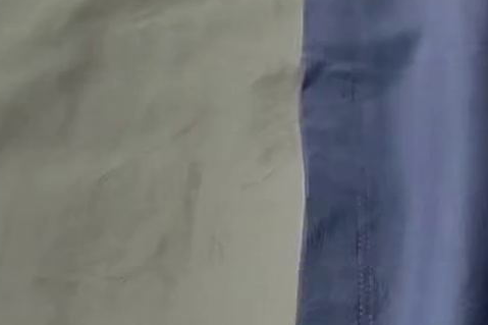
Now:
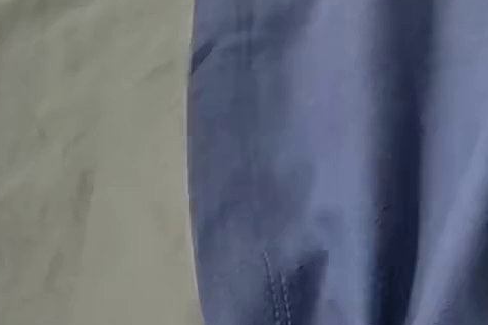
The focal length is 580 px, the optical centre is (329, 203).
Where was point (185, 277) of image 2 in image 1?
[294, 277]
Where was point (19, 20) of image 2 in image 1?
[126, 3]
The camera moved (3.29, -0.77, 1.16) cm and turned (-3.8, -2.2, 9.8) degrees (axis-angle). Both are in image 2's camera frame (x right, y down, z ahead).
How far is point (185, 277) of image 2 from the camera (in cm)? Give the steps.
In image 1: (294, 277)
Lens distortion: small
Without the rotation = (294, 277) rotated by (3.8, 2.2, -9.8) degrees = (326, 241)
Disparity in x = 326 - 185 = 141 px
Pixels from centre = 326 - 329 = -3 px
Depth = (focal length * move right - pixels from centre * move ahead) / disparity = (580 * 3.29 - (-3) * 1.16) / 141 = (1908.2 - (-3.48)) / 141 = 1911.68 / 141 = 13.6 cm
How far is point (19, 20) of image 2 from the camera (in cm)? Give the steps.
In image 1: (126, 3)
Lens distortion: too large to triangulate
Depth ~ 19.0 cm
